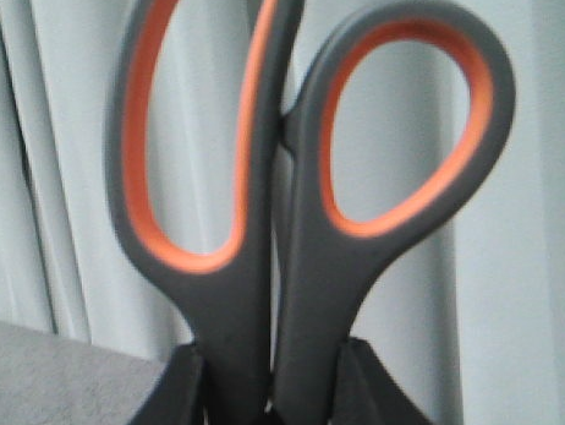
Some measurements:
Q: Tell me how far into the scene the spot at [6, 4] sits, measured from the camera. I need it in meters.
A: Approximately 0.621 m
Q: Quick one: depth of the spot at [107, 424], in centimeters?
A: Approximately 51.1 cm
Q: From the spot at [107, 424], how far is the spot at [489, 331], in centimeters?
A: Approximately 32.4 cm
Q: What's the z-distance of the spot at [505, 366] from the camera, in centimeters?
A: Approximately 42.1 cm
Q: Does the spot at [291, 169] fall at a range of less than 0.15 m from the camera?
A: Yes
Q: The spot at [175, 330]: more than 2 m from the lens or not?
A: No
